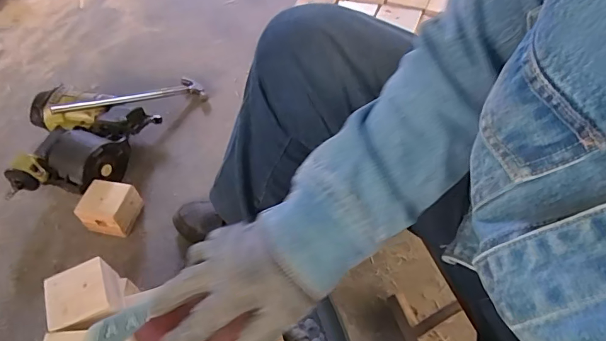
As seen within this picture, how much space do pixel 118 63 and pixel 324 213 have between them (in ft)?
3.654

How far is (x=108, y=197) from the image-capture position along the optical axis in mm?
893

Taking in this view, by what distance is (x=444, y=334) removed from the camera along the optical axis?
77.1 cm

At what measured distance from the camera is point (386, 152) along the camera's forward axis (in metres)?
0.361

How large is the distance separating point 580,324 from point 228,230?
28.9 centimetres

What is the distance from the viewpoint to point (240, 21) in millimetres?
1428

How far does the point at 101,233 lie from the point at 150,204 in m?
0.120

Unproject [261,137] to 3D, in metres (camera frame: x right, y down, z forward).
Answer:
(-0.063, -0.050, 0.636)

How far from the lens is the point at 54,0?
4.759 ft

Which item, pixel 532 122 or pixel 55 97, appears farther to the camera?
pixel 55 97

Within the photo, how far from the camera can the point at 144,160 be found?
1.034 m

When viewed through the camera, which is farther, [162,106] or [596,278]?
[162,106]

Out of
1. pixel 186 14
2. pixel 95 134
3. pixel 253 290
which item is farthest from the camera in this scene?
pixel 186 14

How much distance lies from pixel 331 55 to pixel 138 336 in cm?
35.3

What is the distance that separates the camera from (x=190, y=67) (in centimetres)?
124.8

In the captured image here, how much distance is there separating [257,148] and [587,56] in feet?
1.641

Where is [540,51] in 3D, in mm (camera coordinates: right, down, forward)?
(123, -61, 220)

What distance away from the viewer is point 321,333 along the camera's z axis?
1.626 ft

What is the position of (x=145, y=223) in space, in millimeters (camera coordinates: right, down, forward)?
(-356, 120, 959)

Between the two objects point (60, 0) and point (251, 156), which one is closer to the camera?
point (251, 156)

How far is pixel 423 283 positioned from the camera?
0.815 m

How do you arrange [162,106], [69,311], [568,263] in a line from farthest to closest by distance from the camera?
[162,106], [69,311], [568,263]

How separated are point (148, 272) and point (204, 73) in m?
0.604
